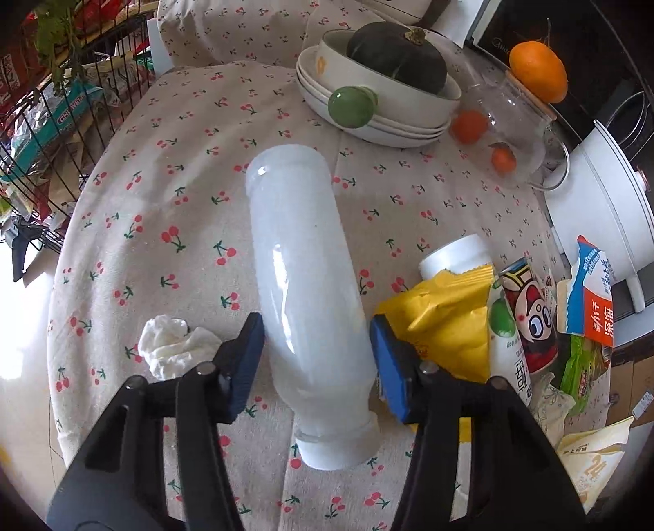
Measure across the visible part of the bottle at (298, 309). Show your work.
Actual span ≈ 4.4 cm
Endpoints: (263, 317), (360, 297)
Apparent span = √((360 − 263)² + (317 − 297)²) = 99 px
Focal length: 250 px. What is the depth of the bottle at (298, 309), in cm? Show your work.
Depth = focal length × actual span / apparent span = 250 × 4.4 / 99 = 11.1 cm
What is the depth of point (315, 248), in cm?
11.0
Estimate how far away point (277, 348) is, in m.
0.100
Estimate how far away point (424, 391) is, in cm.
6.6
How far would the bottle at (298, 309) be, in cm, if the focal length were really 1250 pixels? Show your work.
Depth = focal length × actual span / apparent span = 1250 × 4.4 / 99 = 55.6 cm
